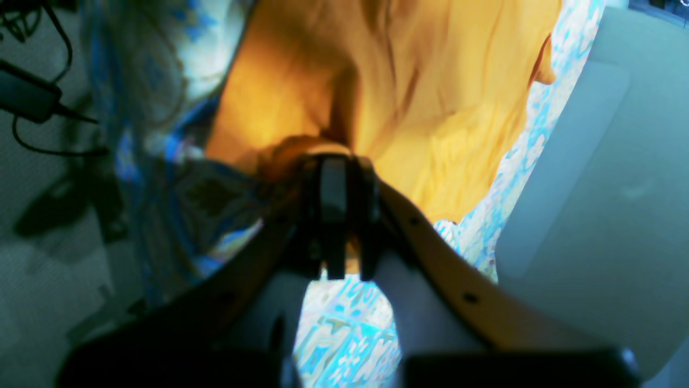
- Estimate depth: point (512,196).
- 651mm
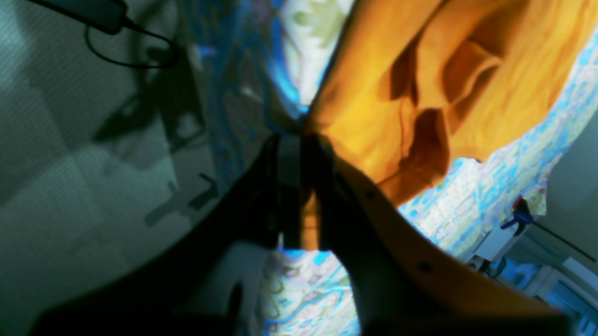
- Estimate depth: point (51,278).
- 899mm
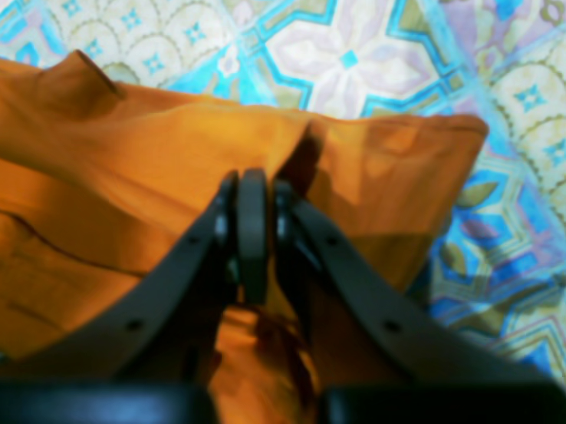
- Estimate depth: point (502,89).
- 161mm
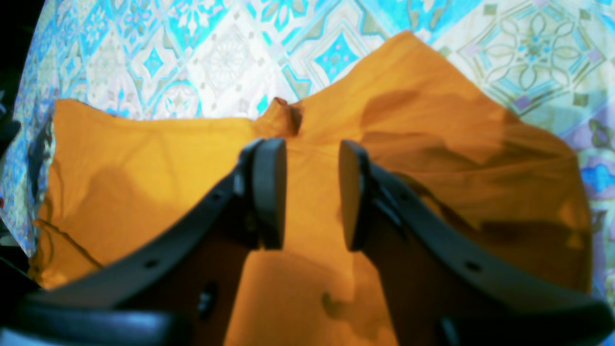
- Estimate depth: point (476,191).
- 152mm
